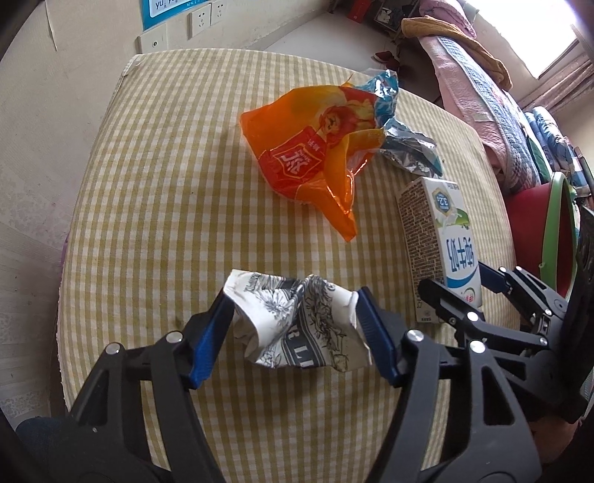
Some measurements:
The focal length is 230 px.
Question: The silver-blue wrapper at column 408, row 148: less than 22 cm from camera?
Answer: yes

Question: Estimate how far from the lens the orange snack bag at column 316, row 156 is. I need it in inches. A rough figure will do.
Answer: roughly 5 in

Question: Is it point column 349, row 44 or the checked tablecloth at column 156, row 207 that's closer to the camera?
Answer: the checked tablecloth at column 156, row 207

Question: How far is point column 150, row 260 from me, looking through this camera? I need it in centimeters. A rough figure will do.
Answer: roughly 12 cm

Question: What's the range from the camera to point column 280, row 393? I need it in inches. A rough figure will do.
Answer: roughly 5 in

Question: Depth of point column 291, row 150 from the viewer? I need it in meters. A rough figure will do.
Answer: roughly 0.14 m

